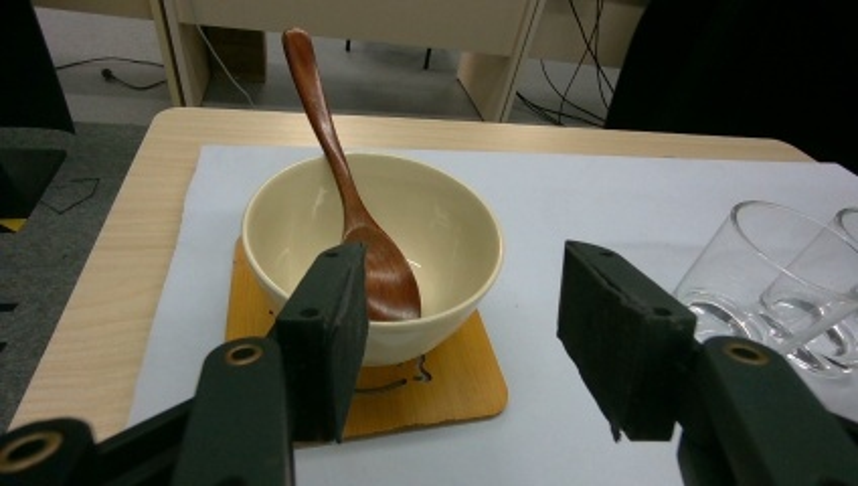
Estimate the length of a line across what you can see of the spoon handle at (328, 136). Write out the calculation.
Physical size ~ 11.1 cm
Edges: (291, 29), (356, 217)
Apparent size = sqrt((356 - 291)**2 + (217 - 29)**2) = 199 px
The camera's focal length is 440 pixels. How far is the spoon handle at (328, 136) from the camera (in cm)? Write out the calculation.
Depth = focal length * physical size / apparent size = 440 * 11.1 / 199 = 24.5 cm
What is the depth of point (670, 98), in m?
1.448
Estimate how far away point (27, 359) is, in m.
0.846
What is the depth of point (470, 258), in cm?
23.4
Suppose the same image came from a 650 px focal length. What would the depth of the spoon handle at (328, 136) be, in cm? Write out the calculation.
Depth = focal length * physical size / apparent size = 650 * 11.1 / 199 = 36.3 cm
